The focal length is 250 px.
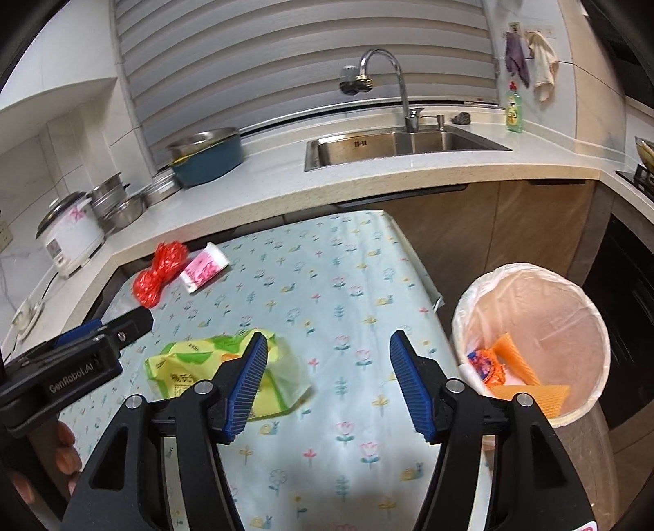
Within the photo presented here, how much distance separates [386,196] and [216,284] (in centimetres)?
36.3

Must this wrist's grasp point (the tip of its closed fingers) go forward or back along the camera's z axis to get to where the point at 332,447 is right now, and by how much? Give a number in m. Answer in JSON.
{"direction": "forward", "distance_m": 0.054}

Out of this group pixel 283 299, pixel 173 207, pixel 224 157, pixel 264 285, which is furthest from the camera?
pixel 224 157

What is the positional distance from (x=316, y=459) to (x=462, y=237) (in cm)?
58.0

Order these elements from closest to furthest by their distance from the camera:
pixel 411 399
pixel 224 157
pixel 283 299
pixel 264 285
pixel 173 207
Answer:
pixel 411 399
pixel 283 299
pixel 264 285
pixel 173 207
pixel 224 157

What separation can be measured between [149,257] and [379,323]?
581 mm

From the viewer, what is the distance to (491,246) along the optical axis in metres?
0.592

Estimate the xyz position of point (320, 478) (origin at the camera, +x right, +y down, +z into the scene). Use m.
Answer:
(-0.007, 0.171, 0.162)

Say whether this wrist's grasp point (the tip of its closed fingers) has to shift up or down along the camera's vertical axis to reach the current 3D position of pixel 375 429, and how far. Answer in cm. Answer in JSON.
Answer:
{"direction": "down", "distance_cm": 9.8}

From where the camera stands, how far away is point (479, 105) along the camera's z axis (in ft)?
2.680

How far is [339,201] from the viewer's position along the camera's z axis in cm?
48.0

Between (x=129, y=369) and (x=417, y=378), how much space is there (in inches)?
16.66

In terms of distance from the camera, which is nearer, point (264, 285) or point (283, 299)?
point (283, 299)

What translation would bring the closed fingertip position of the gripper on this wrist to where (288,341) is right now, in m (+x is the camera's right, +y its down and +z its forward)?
(-0.047, 0.040, 0.155)

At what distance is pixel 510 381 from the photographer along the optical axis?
346mm

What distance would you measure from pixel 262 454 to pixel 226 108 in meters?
1.117

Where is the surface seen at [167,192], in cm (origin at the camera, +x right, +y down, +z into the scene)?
(-58.7, -29.9, 75.8)

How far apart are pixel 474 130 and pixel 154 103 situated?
1.332 metres

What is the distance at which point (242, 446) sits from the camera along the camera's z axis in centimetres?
19.3

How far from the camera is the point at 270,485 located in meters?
0.160

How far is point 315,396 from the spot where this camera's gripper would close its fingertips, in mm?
127

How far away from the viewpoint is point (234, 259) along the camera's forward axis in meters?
0.452

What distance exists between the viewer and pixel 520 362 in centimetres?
33.6

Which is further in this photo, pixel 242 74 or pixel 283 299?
pixel 242 74

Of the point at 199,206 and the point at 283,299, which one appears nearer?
the point at 283,299

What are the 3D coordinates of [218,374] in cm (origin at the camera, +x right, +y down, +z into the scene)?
(-4.1, 3.7, 8.3)

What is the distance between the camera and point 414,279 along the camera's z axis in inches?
12.52
